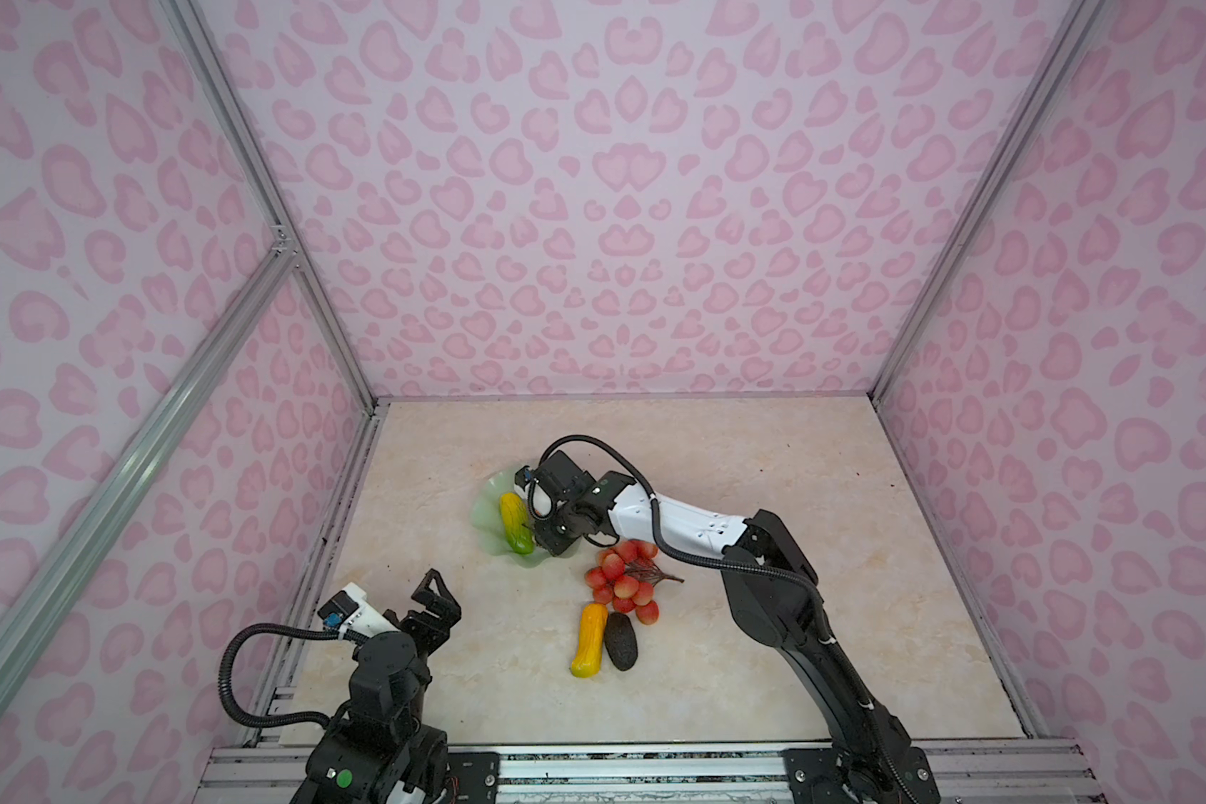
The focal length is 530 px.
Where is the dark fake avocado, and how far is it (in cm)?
(618, 626), 86.8 cm
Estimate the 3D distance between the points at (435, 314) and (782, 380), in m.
0.786
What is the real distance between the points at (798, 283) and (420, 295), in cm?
75.2
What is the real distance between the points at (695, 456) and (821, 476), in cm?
25.7
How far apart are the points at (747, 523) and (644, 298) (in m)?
0.618
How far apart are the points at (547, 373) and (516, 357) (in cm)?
8.0
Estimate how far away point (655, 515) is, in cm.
63.9
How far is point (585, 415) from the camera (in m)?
1.203
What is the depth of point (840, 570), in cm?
95.5
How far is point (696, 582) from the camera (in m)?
0.950
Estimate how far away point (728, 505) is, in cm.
104.5
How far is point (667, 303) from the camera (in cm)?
109.1
